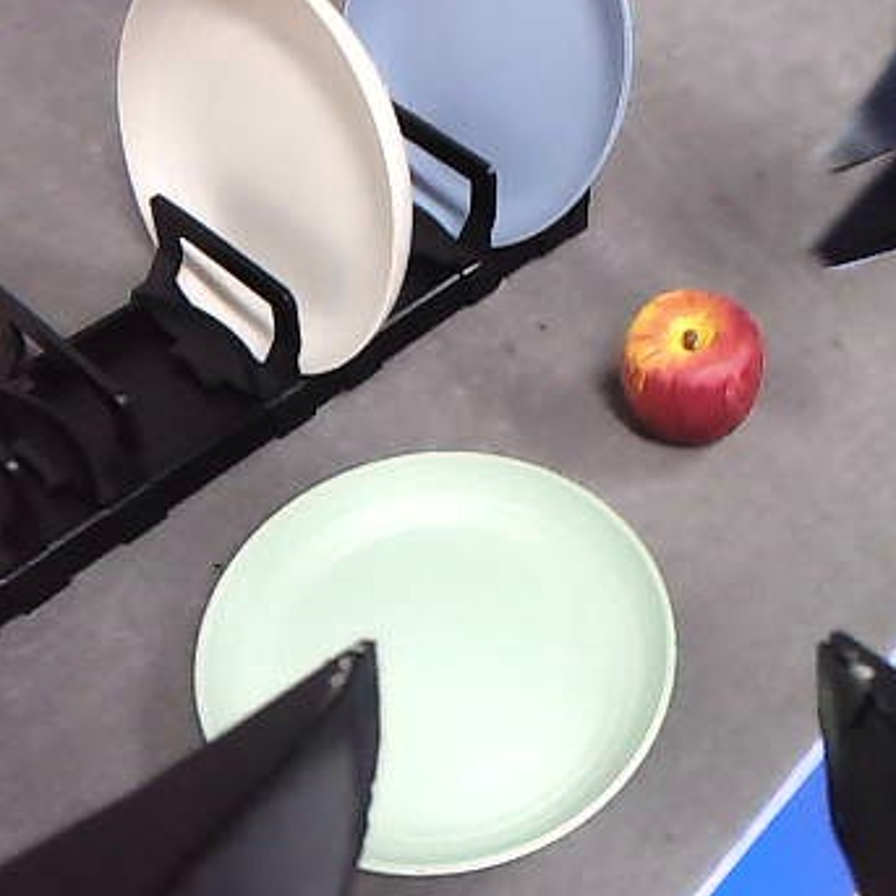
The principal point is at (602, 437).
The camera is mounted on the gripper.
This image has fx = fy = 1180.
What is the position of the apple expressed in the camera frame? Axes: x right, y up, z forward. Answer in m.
(0.045, 0.045, 0.571)

